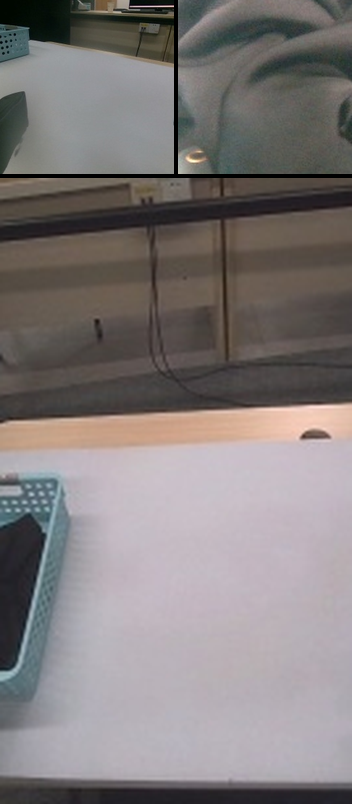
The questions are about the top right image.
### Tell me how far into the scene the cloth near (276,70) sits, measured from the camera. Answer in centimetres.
6.2 centimeters

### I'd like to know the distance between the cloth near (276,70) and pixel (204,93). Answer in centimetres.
1.8 centimeters

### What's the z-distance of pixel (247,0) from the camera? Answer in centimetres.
6.2 centimeters

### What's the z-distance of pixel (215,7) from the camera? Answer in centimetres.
6.8 centimeters

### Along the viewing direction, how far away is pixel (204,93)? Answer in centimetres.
6.5 centimeters

